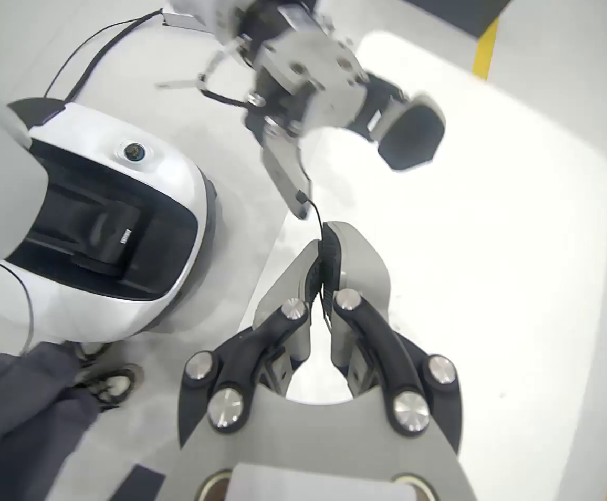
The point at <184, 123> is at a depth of 112.2 cm.
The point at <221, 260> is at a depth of 107.9 cm.
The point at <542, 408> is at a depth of 36.8 cm.
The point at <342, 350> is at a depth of 8.8 cm.
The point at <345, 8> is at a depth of 120.1 cm.
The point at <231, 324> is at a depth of 106.0 cm.
